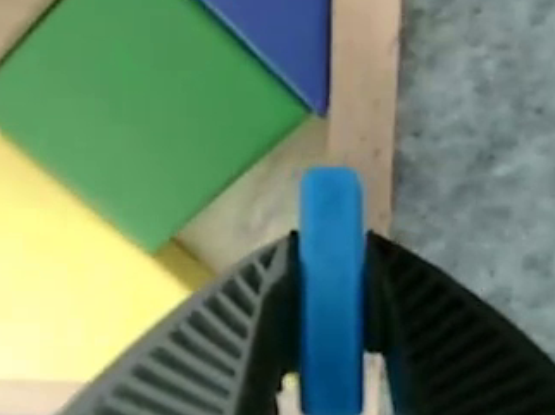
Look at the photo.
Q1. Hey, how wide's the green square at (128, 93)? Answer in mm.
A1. 34 millimetres

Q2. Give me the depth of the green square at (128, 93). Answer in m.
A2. 0.111 metres

